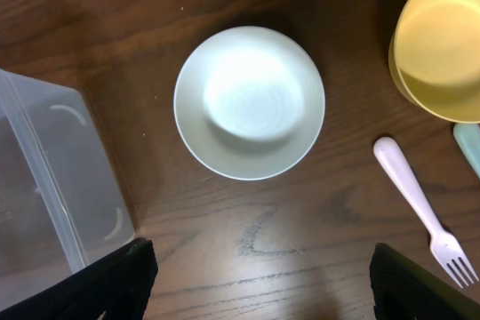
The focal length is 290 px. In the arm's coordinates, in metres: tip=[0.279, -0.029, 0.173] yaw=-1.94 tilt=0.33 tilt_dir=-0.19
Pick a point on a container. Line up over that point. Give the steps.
Container: pixel (54, 221)
Going straight down, the gripper lands at: (271, 175)
Error right in the picture: about -0.146 m
Error up in the picture: about -0.019 m
Picture right, in the arm's axes = (cos(yaw), sin(yaw)) = (cos(-1.94), sin(-1.94)) = (-0.361, -0.933)
Picture up, in the arm's axes = (-sin(yaw), cos(yaw)) = (0.933, -0.361)
Move = error right * picture right + error up * picture up = -0.146 * (-0.361, -0.933) + (-0.019) * (0.933, -0.361) = (0.035, 0.143) m
New position = tip + move = (0.279, -0.029) + (0.035, 0.143) = (0.314, 0.114) m
Length of the move = sqrt(0.035^2 + 0.143^2) = 0.147 m
Lined up before moving (within 0.02 m)? 0.147 >= 0.02, so no
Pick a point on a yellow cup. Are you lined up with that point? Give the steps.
Yellow cup: pixel (468, 47)
Going straight down, the gripper lands at: (271, 175)
Error right in the picture: about 0.171 m
Error up in the picture: about 0.119 m
Picture right, in the arm's axes = (cos(yaw), sin(yaw)) = (cos(-1.94), sin(-1.94)) = (-0.361, -0.933)
Picture up, in the arm's axes = (-sin(yaw), cos(yaw)) = (0.933, -0.361)
Move = error right * picture right + error up * picture up = 0.171 * (-0.361, -0.933) + 0.119 * (0.933, -0.361) = (0.049, -0.203) m
New position = tip + move = (0.279, -0.029) + (0.049, -0.203) = (0.328, -0.232) m
Length of the move = sqrt(0.049^2 + (-0.203)^2) = 0.209 m
Lined up (within 0.02 m)? 0.209 >= 0.02, so no
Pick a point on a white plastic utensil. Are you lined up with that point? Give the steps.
White plastic utensil: pixel (448, 252)
Going straight down, the gripper lands at: (271, 175)
Error right in the picture: about 0.171 m
Error up in the picture: about -0.071 m
Picture right, in the arm's axes = (cos(yaw), sin(yaw)) = (cos(-1.94), sin(-1.94)) = (-0.361, -0.933)
Picture up, in the arm's axes = (-sin(yaw), cos(yaw)) = (0.933, -0.361)
Move = error right * picture right + error up * picture up = 0.171 * (-0.361, -0.933) + (-0.071) * (0.933, -0.361) = (-0.128, -0.134) m
New position = tip + move = (0.279, -0.029) + (-0.128, -0.134) = (0.151, -0.163) m
Length of the move = sqrt((-0.128)^2 + (-0.134)^2) = 0.185 m
Lined up (within 0.02 m)? 0.185 >= 0.02, so no
